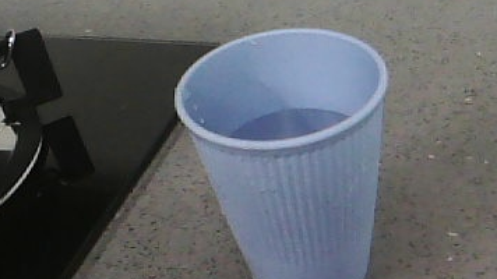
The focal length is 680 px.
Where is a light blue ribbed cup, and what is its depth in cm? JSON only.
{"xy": [263, 101], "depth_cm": 30.5}
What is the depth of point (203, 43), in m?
0.49
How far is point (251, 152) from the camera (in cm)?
23.5
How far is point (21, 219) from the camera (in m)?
0.37
